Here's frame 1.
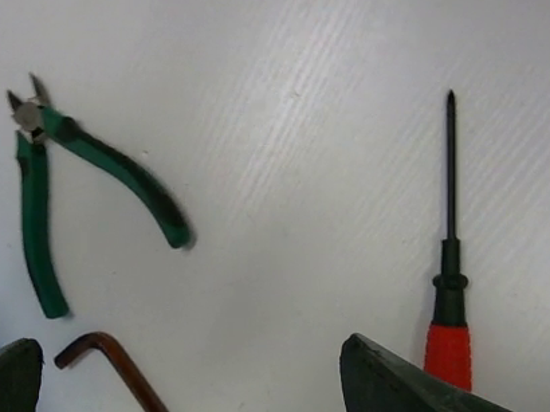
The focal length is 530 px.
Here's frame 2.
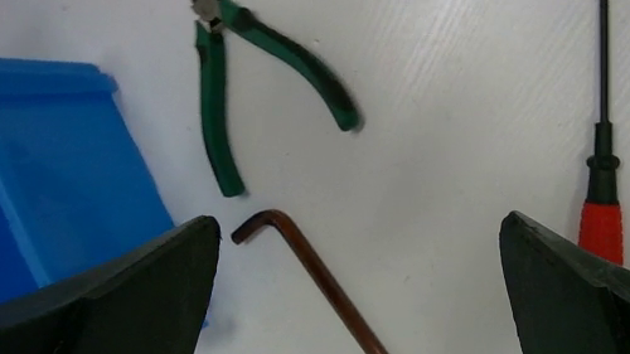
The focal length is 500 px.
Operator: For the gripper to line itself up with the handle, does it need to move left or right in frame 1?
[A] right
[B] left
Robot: [B]
